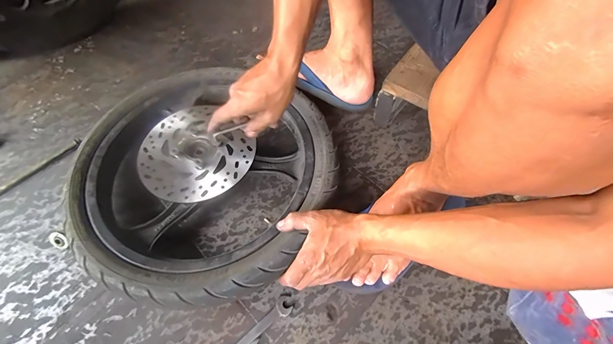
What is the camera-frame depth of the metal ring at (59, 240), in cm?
51.3
